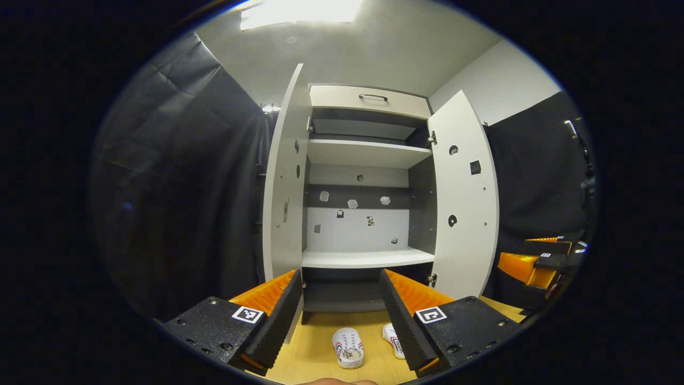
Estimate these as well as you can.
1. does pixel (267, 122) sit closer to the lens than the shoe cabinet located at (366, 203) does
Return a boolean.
False
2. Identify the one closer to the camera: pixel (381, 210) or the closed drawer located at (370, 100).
The closed drawer located at (370, 100).
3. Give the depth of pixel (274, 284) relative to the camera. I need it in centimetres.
11.4 centimetres.
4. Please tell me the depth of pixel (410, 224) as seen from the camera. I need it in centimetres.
75.2 centimetres.
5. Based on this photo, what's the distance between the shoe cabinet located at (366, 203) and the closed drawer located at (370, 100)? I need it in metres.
0.517 metres.
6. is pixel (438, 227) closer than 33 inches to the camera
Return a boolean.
True
